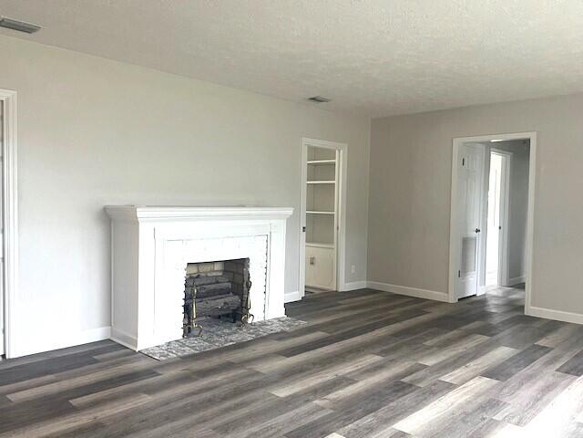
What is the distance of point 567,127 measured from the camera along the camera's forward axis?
5246mm

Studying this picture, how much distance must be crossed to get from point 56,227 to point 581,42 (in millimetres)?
4260

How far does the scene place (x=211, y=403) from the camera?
9.85ft

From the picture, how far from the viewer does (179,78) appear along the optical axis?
15.6 ft

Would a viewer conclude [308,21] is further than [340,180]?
No

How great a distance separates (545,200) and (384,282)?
2373 mm

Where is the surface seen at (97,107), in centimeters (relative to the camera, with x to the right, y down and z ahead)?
(-166, -96, 419)

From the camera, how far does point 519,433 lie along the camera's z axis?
268cm

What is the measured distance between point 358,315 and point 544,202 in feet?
7.87

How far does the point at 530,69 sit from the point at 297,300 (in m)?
3.56

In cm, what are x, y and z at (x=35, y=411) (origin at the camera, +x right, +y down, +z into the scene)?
(-148, 112, 284)

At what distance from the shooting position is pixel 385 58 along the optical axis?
13.3 ft

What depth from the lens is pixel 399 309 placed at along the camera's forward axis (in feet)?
18.8

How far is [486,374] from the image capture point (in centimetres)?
360

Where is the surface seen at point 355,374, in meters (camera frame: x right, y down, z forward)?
(0.47, 1.13, 3.55)

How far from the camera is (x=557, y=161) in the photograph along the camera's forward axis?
5.32 m

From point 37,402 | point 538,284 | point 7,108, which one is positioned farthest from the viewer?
point 538,284

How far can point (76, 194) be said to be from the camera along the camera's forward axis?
13.4 feet

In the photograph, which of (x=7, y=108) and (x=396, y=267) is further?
(x=396, y=267)

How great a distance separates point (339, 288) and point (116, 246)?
11.1 feet

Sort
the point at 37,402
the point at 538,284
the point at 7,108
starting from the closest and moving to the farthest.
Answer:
the point at 37,402 → the point at 7,108 → the point at 538,284

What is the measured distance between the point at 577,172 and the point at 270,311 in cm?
357

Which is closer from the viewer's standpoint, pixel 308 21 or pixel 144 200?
pixel 308 21
